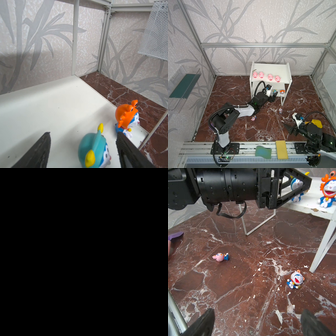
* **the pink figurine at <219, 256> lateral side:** left
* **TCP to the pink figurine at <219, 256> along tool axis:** 0.244 meters
